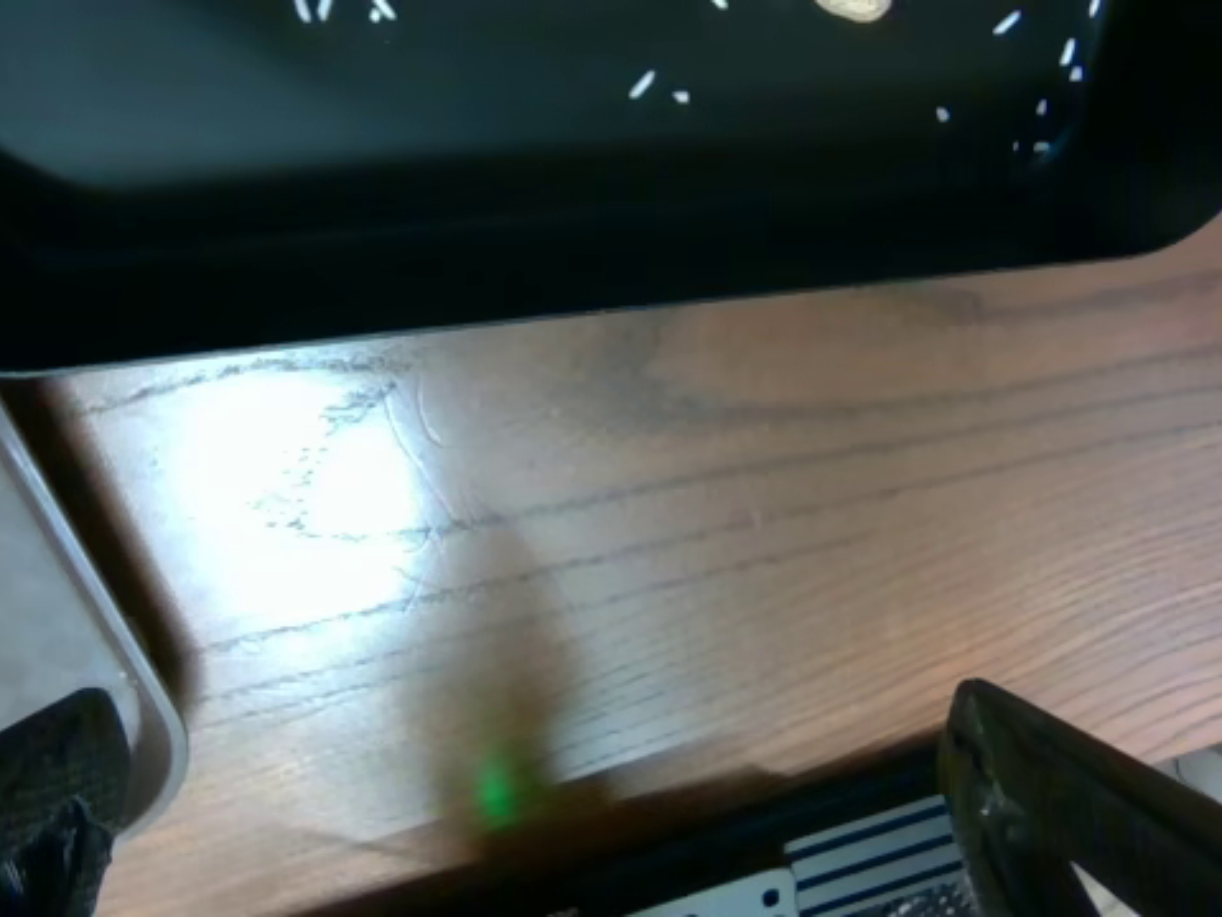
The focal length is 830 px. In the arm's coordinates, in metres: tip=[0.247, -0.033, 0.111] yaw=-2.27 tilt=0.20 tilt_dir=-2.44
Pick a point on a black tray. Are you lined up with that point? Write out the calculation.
Black tray: at (113, 179)
Where the gripper would land: (422, 372)
Offset right in the picture ≈ -0.063 m
Offset up in the picture ≈ 0.048 m
Picture right, in the arm's axes = (cos(yaw), sin(yaw)) = (cos(-2.27), sin(-2.27)) = (-0.644, -0.765)
Picture up, in the arm's axes = (-sin(yaw), cos(yaw)) = (0.765, -0.644)
Move = offset right · picture right + offset up · picture up = -0.063 · (-0.644, -0.765) + 0.048 · (0.765, -0.644) = (0.077, 0.017) m
New position = tip + move = (0.247, -0.033) + (0.077, 0.017) = (0.324, -0.016) m
Length of the move = √(0.077² + 0.017²) = 0.079 m
Lined up (within 0.02 m)? 0.079 ≥ 0.02, so no
